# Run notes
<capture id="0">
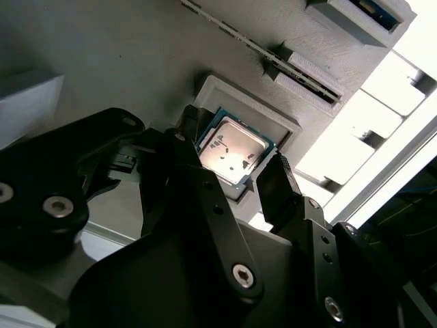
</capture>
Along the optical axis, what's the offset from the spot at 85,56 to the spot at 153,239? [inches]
-2.6 inches.
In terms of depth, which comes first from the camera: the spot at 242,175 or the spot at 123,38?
The spot at 123,38.
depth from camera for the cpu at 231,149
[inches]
5.9 inches.
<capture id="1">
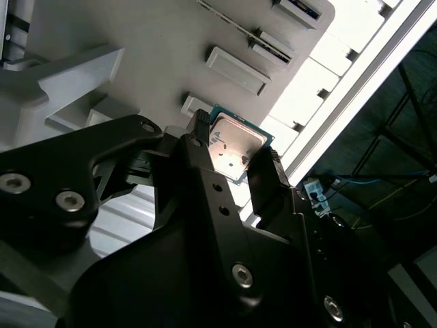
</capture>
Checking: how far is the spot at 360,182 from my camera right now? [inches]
44.8 inches.
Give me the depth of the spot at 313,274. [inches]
2.9 inches.
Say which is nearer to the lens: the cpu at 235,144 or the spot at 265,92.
The cpu at 235,144.
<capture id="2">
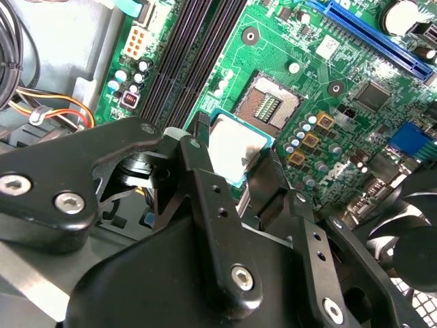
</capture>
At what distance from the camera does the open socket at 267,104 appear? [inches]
8.2 inches.
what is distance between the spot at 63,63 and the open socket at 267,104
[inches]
6.4 inches.
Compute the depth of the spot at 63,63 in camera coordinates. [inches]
8.2 inches.
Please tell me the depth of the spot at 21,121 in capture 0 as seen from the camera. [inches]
5.1 inches.
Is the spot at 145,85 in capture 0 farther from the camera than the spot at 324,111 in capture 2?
No.
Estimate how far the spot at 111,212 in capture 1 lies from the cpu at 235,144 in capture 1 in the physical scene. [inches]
9.5 inches.
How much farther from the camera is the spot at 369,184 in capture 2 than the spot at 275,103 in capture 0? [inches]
3.4 inches.
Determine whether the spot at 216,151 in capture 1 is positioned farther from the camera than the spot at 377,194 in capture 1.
No.
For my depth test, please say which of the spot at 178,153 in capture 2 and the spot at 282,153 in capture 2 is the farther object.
The spot at 282,153 in capture 2.
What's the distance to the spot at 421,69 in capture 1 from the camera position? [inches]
41.1 inches.
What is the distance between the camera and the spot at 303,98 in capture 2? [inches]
7.9 inches.
